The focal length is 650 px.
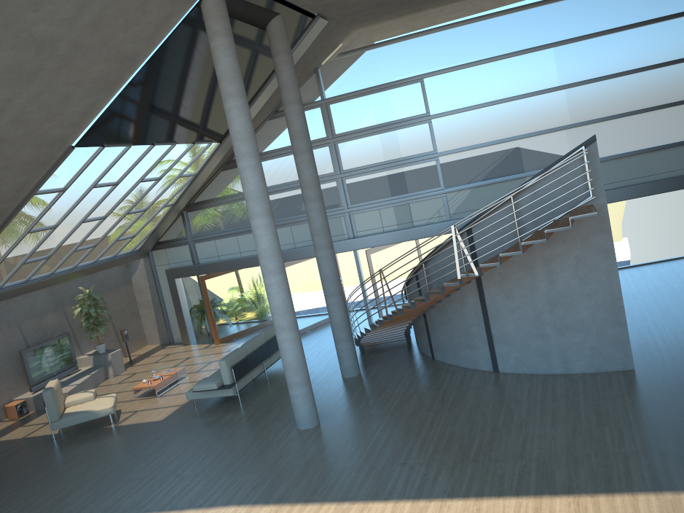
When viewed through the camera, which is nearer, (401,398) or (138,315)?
(401,398)

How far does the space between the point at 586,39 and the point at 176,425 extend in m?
11.9

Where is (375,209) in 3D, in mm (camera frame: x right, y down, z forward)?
(828, -1162, 15936)

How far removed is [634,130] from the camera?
14.5 meters

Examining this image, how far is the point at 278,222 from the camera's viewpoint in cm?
1685

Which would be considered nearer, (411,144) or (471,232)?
(471,232)

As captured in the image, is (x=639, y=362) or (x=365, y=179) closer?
(x=639, y=362)

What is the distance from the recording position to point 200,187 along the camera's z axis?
17.6m

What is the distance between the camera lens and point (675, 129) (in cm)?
1440

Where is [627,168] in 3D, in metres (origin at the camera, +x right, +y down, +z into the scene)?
(6.50, -2.00, 14.64)

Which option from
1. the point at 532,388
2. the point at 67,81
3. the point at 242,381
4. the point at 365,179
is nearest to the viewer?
the point at 67,81

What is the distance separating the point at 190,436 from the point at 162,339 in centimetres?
899

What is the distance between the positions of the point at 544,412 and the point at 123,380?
10982 mm

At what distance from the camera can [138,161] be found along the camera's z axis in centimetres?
1306

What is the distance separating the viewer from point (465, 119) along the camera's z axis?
15.1 m

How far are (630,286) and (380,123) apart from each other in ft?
22.7

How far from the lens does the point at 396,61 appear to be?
15.2 meters

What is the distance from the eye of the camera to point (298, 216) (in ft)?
54.7

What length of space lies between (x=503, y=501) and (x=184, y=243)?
522 inches

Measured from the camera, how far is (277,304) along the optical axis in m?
10.1

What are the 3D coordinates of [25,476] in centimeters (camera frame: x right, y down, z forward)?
(-535, 372, 1097)

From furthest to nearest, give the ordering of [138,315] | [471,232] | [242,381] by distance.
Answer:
[138,315] → [242,381] → [471,232]

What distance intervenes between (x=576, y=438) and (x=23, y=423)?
1176cm
